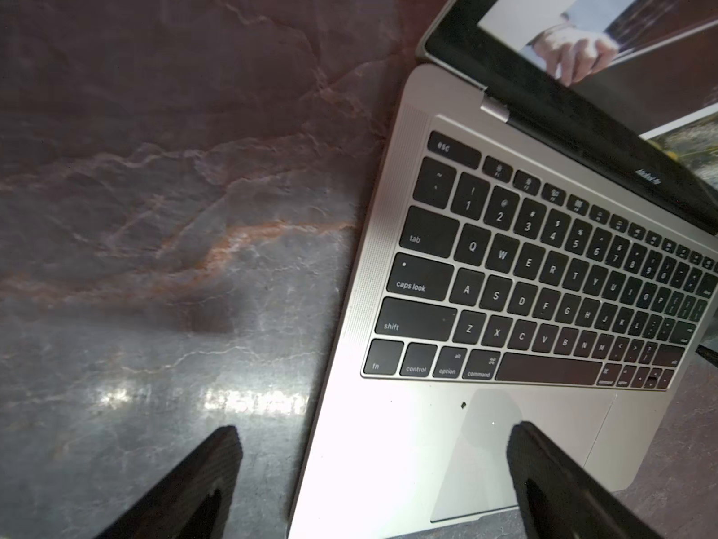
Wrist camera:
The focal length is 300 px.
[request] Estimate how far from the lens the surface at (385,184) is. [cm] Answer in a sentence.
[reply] The distance between the lens and the surface at (385,184) is 11.6 cm.
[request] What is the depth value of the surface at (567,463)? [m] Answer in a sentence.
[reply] The camera is separated from the surface at (567,463) by 0.072 m.
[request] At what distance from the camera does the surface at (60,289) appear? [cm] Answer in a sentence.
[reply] From the viewpoint of this photo, the surface at (60,289) is 10.2 cm away.
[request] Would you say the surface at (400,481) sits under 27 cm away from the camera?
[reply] Yep
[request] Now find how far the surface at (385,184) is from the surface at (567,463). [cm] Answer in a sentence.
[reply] The Euclidean distance from the surface at (567,463) to the surface at (385,184) measures 9.7 cm.
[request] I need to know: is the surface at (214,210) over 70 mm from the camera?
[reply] Yep
